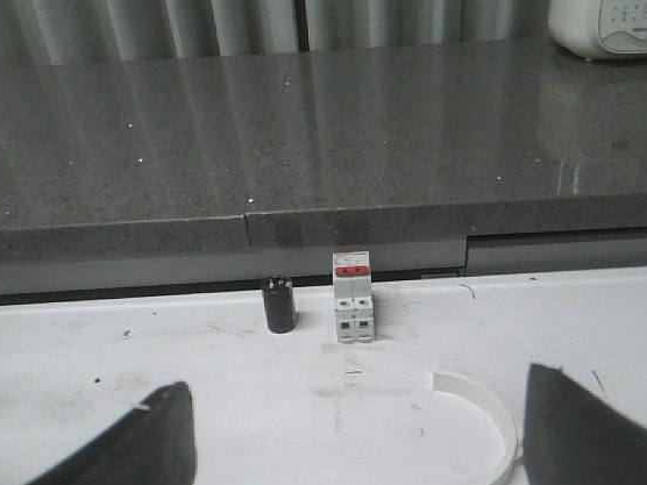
Prompt: State the distance between the gripper fingertips and the dark cylinder. Give it in cm. Number only.
Response: 42.7

Prompt: How far is the breaker displaced sideways from the gripper fingers, in cm? Number only. Use signs: + is left.
Response: 0.6

Prompt: What distance separates the breaker from the camera, in cm? Number only.
Response: 52.0

